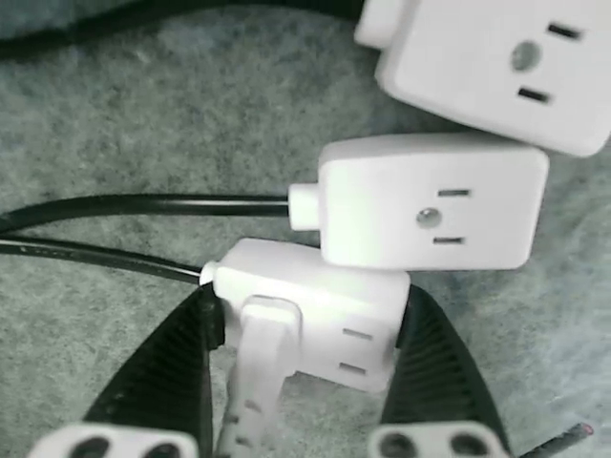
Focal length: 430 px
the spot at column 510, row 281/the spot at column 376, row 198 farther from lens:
The spot at column 510, row 281
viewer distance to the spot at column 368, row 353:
12.0 cm
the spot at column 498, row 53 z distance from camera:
9.2 cm
